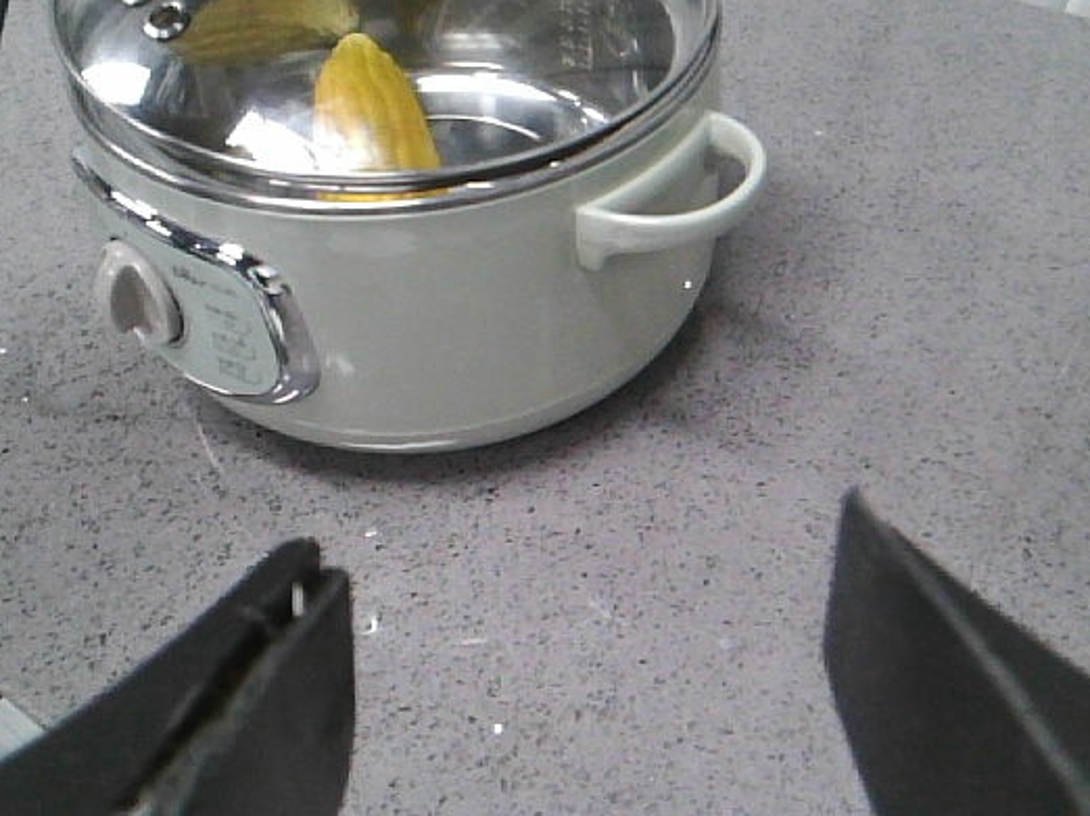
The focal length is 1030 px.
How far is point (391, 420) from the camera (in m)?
0.36
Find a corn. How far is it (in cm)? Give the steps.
Pixel: (372, 128)
Endpoints: (314, 105), (418, 99)
Span in pixels = √((418 − 314)² + (105 − 99)²) = 104 px
Physical span ≈ 4.3 cm
Depth = focal length × physical span / span in pixels = 1030 × 4.3 / 104 = 42.6 cm
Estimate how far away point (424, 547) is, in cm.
37.7
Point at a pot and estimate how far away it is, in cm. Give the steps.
Pixel: (364, 301)
Endpoints: (94, 213), (716, 111)
Span in pixels = √((716 − 94)² + (213 − 111)²) = 630 px
Physical span ≈ 21.4 cm
Depth = focal length × physical span / span in pixels = 1030 × 21.4 / 630 = 35.0 cm
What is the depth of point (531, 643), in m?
0.35
